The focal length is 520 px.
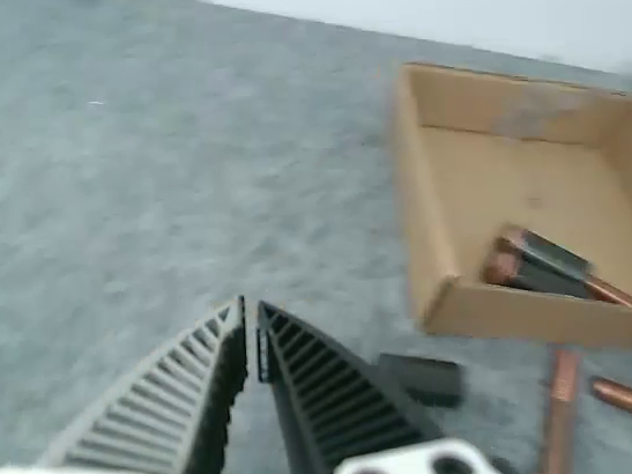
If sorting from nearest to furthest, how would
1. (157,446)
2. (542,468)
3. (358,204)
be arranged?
(157,446) → (542,468) → (358,204)

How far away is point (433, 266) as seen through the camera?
233 millimetres

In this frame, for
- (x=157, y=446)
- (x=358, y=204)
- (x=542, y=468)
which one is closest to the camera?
(x=157, y=446)

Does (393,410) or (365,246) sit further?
(365,246)

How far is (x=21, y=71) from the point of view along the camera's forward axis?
335 mm

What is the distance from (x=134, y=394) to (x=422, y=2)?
0.463 meters

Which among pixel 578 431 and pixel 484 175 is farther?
pixel 484 175

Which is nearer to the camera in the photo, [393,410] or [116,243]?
[393,410]

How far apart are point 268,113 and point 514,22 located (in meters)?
0.278

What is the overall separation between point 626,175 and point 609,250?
0.215ft

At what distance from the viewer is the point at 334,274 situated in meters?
0.262

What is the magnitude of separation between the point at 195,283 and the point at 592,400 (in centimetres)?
18.6

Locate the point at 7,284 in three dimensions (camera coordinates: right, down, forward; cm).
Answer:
(-13.7, 2.1, 23.0)

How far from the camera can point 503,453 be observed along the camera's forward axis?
0.702 feet

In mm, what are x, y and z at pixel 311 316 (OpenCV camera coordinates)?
(-2, 37, 243)

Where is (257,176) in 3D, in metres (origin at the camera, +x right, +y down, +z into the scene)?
(-0.034, -0.035, 0.301)

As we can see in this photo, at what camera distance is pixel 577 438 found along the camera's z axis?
223 mm

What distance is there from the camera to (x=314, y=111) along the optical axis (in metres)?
0.350

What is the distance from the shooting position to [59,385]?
205 mm

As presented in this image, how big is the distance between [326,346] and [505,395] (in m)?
0.152

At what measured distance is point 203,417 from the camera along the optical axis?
0.299ft

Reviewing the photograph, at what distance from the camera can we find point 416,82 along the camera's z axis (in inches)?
13.57

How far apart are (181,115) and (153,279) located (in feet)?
0.427
